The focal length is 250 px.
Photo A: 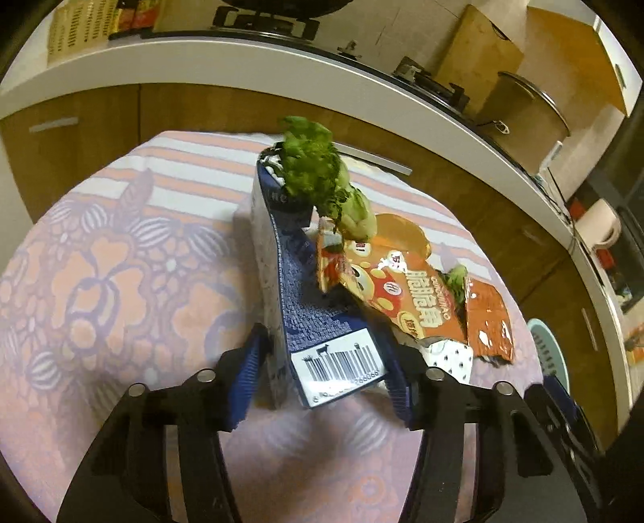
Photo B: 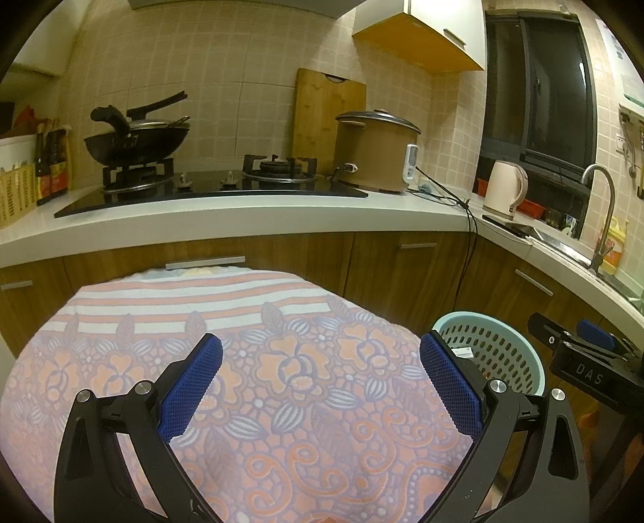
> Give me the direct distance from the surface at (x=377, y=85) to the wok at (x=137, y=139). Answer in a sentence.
I get 101.5 centimetres.
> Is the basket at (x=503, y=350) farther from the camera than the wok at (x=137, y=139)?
yes
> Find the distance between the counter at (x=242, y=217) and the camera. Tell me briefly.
Depth: 38.0 centimetres.
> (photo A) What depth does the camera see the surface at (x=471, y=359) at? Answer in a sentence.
The depth is 15.9 centimetres.
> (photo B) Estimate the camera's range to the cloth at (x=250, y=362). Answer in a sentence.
That's 24.6 centimetres.
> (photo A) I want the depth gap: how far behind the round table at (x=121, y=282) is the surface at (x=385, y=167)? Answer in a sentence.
The gap is 19.4 centimetres.
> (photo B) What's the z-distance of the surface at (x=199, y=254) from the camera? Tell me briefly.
38.9 centimetres or so.
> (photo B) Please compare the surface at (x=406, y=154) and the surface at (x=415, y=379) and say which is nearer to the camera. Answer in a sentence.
The surface at (x=415, y=379) is nearer.
